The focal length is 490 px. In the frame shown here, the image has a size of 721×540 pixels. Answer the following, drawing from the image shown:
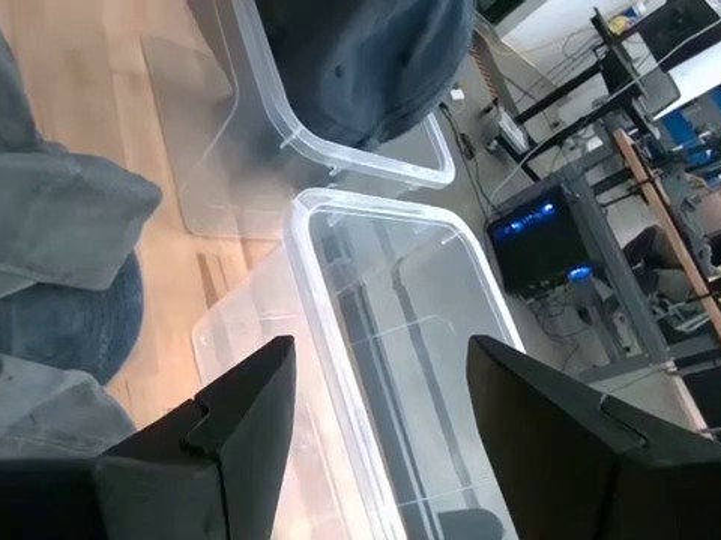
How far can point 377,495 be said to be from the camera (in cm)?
20.4

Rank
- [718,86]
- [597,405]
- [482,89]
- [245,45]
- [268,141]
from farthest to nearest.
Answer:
[718,86] → [482,89] → [268,141] → [245,45] → [597,405]

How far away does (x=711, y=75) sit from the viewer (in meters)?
4.666

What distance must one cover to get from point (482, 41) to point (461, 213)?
261.0 cm

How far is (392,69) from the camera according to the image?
14.96 inches

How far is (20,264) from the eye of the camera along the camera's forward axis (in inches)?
8.53

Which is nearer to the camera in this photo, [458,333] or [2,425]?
[2,425]

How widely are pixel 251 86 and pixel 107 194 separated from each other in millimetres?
129

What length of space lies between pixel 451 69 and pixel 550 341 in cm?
278.3

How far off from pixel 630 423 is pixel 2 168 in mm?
239

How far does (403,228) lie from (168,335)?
0.174 metres

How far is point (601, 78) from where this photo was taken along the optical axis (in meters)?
3.468

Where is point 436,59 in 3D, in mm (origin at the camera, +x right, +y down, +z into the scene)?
(58, -163, 376)

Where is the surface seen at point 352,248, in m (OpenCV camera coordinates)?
(-0.006, -0.014, 0.321)

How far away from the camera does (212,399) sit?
72mm

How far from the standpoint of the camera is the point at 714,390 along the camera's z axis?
407.7 cm

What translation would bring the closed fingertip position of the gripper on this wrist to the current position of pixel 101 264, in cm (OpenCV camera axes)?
(-14.2, -2.1, 13.8)

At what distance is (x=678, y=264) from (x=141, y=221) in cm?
296.3

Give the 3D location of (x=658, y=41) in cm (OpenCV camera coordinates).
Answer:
(177.7, -136.9, 293.8)

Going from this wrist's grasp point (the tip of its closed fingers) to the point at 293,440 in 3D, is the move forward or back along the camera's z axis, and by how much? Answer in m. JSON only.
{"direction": "forward", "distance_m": 0.158}

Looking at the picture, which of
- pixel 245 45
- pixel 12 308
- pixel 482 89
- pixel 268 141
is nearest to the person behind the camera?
pixel 12 308

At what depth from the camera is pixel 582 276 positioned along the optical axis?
2624mm

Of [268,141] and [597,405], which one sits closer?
[597,405]

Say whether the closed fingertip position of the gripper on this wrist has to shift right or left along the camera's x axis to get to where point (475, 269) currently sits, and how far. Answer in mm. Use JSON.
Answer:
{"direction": "right", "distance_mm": 77}

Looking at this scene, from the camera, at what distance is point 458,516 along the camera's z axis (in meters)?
0.382

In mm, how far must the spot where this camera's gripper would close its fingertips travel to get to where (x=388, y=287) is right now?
293
